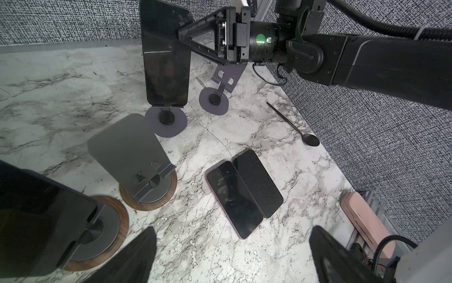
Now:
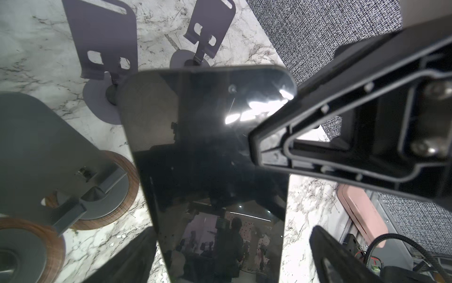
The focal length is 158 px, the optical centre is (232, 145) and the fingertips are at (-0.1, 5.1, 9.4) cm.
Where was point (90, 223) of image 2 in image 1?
[146, 205]
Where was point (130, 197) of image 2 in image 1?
[171, 190]
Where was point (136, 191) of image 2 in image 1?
[175, 187]
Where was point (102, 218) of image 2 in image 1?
[153, 203]
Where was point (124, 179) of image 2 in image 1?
[169, 176]
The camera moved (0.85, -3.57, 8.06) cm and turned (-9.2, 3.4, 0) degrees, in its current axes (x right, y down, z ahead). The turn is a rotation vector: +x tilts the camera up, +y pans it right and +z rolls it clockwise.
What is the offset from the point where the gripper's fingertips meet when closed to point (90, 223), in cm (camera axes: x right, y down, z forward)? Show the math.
Match in image 1: (146, 205)
Lens distortion: small
Without the rotation = (146, 205) rotated by (9.2, -3.4, 0) degrees = (138, 179)
Parallax in x = 138 − 90 = 48 px
Pixels from centre = 138 − 232 = -94 px
Depth = (focal length × move right − pixels from centre × move ahead) ÷ parallax = (158 × 0.85 − (-94) × 8.06) ÷ 48 = (134.3 − (-757.64)) ÷ 48 = 891.94 ÷ 48 = 18.6 cm
Right of the camera ≈ -16.8 cm
Down from the camera ≈ 8.6 cm
Offset = (right, down, depth) − fingertips = (-16.8, 8.6, 18.6) − (-0.1, 5.1, 9.4) = (-16.7, 3.5, 9.2) cm
Between the fingers? no
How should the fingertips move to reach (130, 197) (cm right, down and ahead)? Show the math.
Match in image 1: (171, 190)
Lens distortion: small
Without the rotation = (171, 190) rotated by (9.2, -3.4, 0) degrees = (162, 164)
Parallax in y = 164 − 197 = -33 px
Pixels from centre = 164 − 145 = 19 px
Depth = (focal length × move down − pixels from centre × move ahead) ÷ parallax = (158 × (-3.57) − 19 × 8.06) ÷ (-33) = (-564.06 − 153.14) ÷ (-33) = -717.2 ÷ (-33) = 21.7 cm
Right of the camera ≈ -14.1 cm
Down from the camera ≈ 6.7 cm
Offset = (right, down, depth) − fingertips = (-14.1, 6.7, 21.7) − (-0.1, 5.1, 9.4) = (-14.0, 1.6, 12.3) cm
Between the fingers? no
